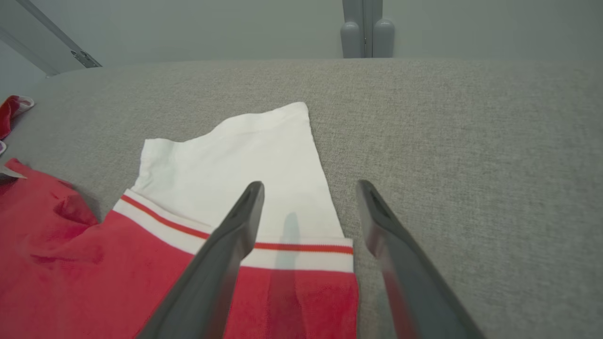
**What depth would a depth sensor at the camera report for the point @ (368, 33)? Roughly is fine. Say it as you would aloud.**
Eighteen inches

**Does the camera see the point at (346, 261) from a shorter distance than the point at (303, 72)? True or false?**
True

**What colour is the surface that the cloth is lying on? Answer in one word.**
Grey

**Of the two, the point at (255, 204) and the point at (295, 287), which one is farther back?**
The point at (295, 287)

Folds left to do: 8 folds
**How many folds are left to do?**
There are 8 folds left to do.

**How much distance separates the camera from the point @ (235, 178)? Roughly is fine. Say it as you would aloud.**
Six inches

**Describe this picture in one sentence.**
Two dark gripper fingers reach over a red and white piece of cloth with striped trim, which lies on a grey textured surface.

